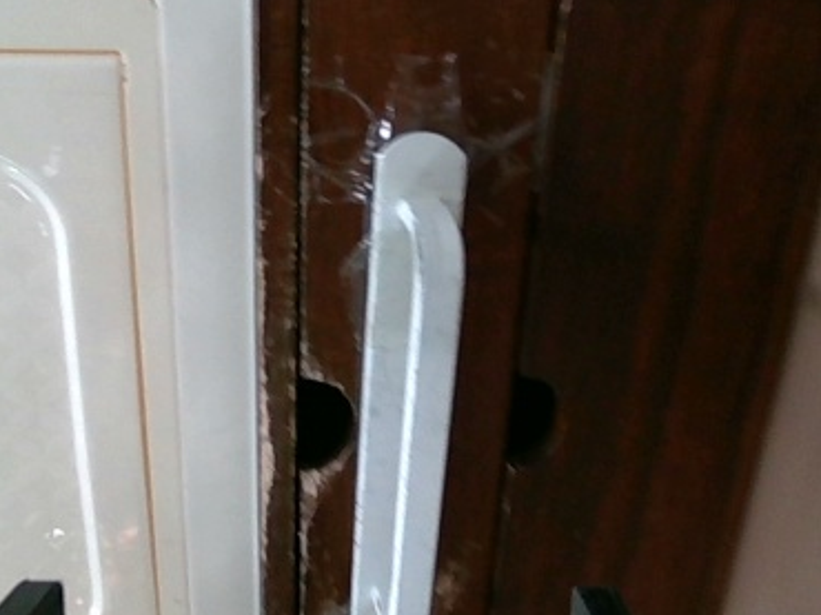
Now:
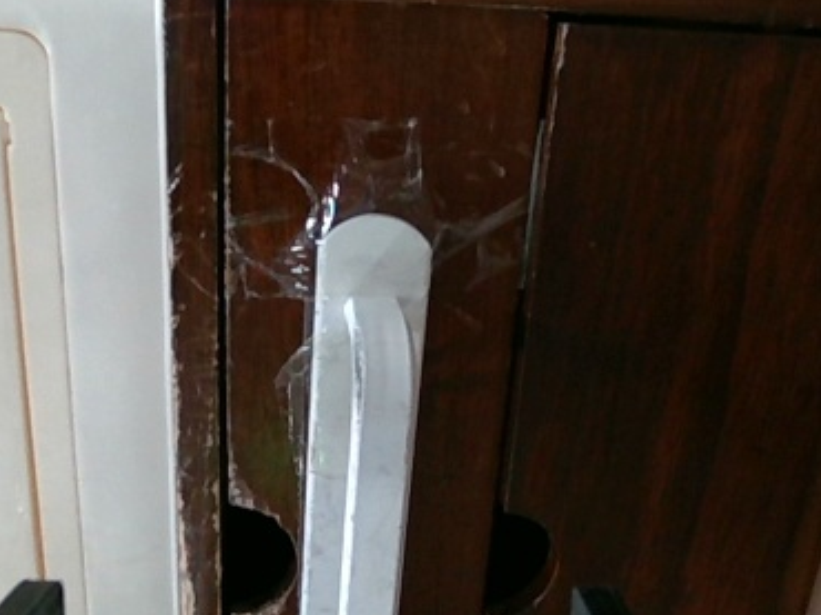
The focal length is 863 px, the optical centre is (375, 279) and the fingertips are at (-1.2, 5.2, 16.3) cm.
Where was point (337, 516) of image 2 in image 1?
[392, 384]
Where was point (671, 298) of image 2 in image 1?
[652, 196]
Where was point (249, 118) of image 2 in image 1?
[323, 56]
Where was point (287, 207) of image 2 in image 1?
[352, 128]
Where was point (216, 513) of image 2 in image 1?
[292, 385]
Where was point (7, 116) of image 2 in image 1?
[124, 58]
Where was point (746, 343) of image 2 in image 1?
[711, 230]
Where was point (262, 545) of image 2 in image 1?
[328, 410]
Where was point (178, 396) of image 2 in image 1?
[264, 287]
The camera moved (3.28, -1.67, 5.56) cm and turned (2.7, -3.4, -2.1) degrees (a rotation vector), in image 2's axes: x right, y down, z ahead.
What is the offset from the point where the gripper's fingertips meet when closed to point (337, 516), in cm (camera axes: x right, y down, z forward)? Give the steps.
Same point in image 1: (392, 384)
Lens distortion: small
Without the rotation = (392, 384) rotated by (-2.7, 3.4, 2.1) degrees = (439, 427)
Disparity in x = 439 - 337 = 102 px
Pixels from centre = 439 - 375 = 64 px
Depth = (focal length * move right - pixels from centre * move ahead) / disparity = (863 * 3.28 - 64 * 5.56) / 102 = (2830.64 - 355.84) / 102 = 2474.8 / 102 = 24.3 cm
Right of the camera = (x - centre x) * depth / focal length = (337 - 375) * 24.3 / 863 = -1.1 cm
Down from the camera = (y - centre y) * depth / focal length = (516 - 279) * 24.3 / 863 = 6.7 cm
From the fingertips = (right, down, depth) - fingertips = (-1.1, 6.7, 24.3) - (-1.2, 5.2, 16.3) = (0.1, 1.5, 8.0) cm
Is that point where the fingertips would close? no
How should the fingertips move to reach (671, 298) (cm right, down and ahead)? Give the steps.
Same point in image 1: (652, 196)
Lens distortion: small
Without the rotation = (652, 196) rotated by (-2.7, 3.4, 2.1) degrees = (711, 247)
Disparity in y = 247 - 298 = -51 px
Pixels from centre = 247 - 279 = -32 px
Depth = (focal length * move down - pixels from centre * move ahead) / disparity = (863 * (-1.67) - (-32) * 5.56) / (-51) = (-1441.21 - (-177.92)) / (-51) = -1263.29 / (-51) = 24.8 cm
Right of the camera = (x - centre x) * depth / focal length = (671 - 375) * 24.8 / 863 = 8.5 cm
Down from the camera = (y - centre y) * depth / focal length = (298 - 279) * 24.8 / 863 = 0.5 cm
From the fingertips = (right, down, depth) - fingertips = (8.5, 0.5, 24.8) - (-1.2, 5.2, 16.3) = (9.7, -4.7, 8.5) cm
Is that point where the fingertips would close? no
